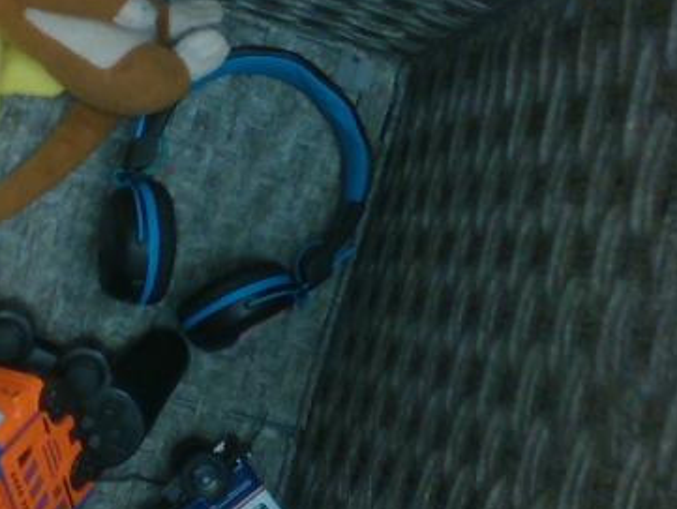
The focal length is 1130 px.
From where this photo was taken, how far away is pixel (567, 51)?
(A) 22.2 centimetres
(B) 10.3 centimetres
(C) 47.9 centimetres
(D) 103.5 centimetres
(C)
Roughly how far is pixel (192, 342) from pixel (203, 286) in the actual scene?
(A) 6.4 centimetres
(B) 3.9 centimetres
(B)
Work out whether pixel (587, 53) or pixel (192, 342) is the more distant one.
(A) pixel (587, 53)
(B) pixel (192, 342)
(B)
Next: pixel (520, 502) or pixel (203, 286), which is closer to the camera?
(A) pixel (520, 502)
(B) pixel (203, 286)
(A)
